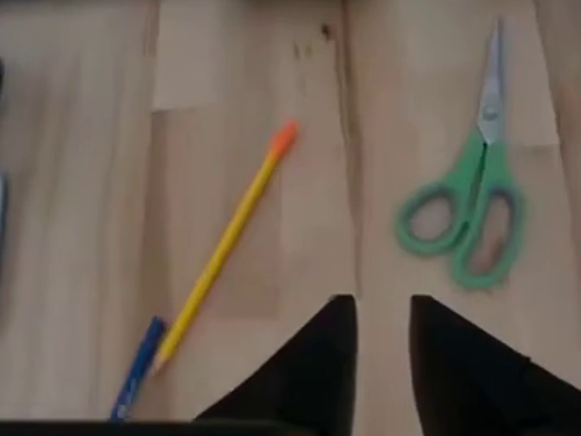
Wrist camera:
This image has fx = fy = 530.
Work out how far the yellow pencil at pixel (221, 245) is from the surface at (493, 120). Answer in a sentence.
In the real scene, the yellow pencil at pixel (221, 245) and the surface at (493, 120) are separated by 19.7 cm, point to point.
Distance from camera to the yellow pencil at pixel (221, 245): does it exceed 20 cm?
Yes.
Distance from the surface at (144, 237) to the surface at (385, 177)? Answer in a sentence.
The straight-line distance between the surface at (385, 177) and the surface at (144, 237) is 16.3 cm.
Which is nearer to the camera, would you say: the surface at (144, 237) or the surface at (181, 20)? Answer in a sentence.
Of the surface at (181, 20) and the surface at (144, 237), the one nearer the lens is the surface at (144, 237).
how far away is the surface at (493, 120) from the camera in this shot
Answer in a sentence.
The range from the camera to the surface at (493, 120) is 34.2 cm.
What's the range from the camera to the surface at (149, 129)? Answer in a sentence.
The distance between the lens and the surface at (149, 129) is 38.5 cm.
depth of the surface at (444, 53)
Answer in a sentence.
The surface at (444, 53) lies at roughly 37.1 cm from the camera.
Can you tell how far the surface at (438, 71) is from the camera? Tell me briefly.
The surface at (438, 71) is at a depth of 36.6 cm.
